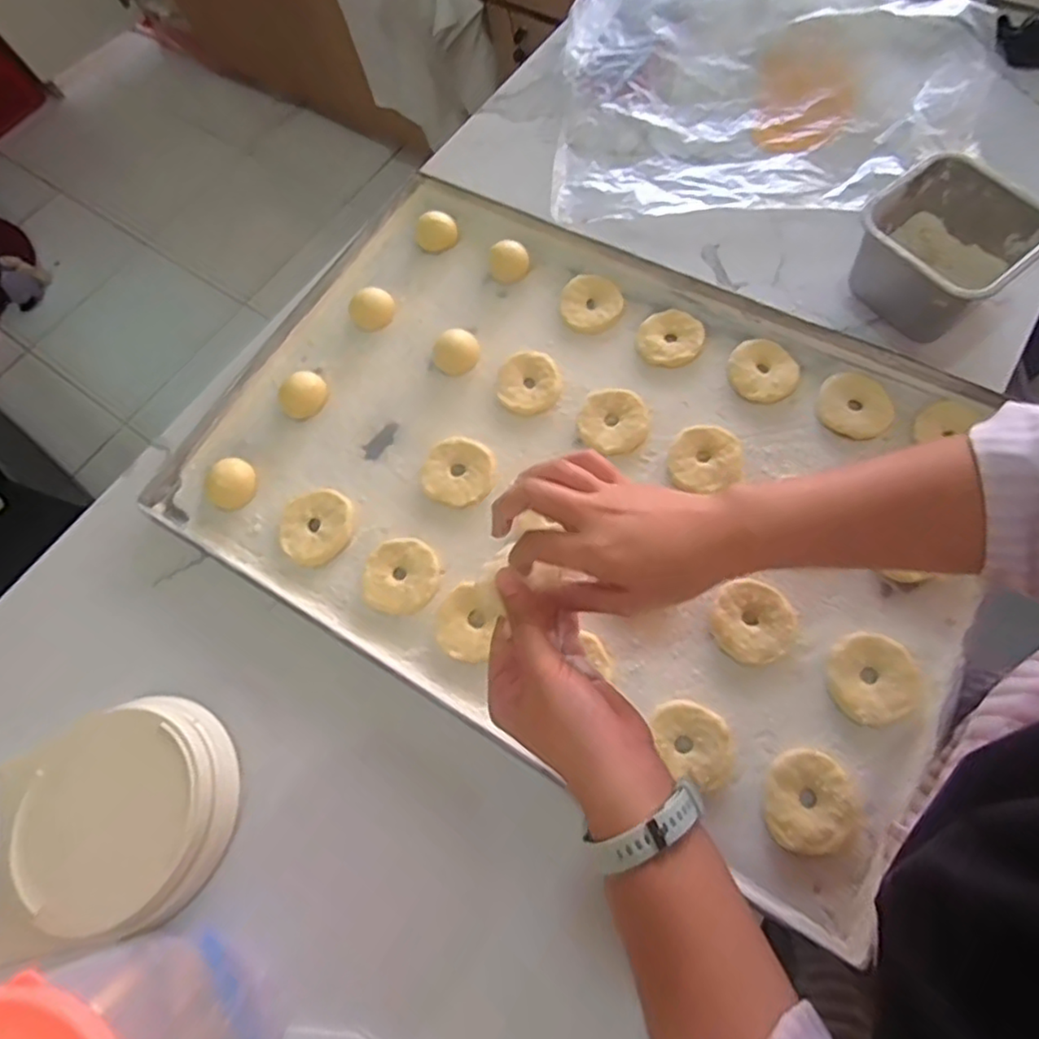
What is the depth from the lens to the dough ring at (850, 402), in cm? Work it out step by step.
Opposite edges: (815, 407), (894, 407)
Actual size across the line of sight ≈ 6.5 cm
Size in the image = 894 − 815 = 79 px
Focal length ≈ 650 px
Depth = focal length × actual size / size in the image = 650 × 6.5 / 79 = 53.5 cm
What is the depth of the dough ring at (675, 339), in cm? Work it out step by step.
Opposite edges: (636, 339), (705, 339)
Actual size across the line of sight ≈ 6.2 cm
Size in the image = 705 − 636 = 69 px
Depth = focal length × actual size / size in the image = 650 × 6.2 / 69 = 58.4 cm
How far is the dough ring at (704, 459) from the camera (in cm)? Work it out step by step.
Opposite edges: (666, 460), (743, 460)
Actual size across the line of sight ≈ 6.3 cm
Size in the image = 743 − 666 = 77 px
Depth = focal length × actual size / size in the image = 650 × 6.3 / 77 = 53.2 cm
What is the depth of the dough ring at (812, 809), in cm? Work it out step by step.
Opposite edges: (812, 749), (812, 858)
Actual size across the line of sight ≈ 7.1 cm
Size in the image = 858 − 749 = 109 px
Depth = focal length × actual size / size in the image = 650 × 7.1 / 109 = 42.3 cm
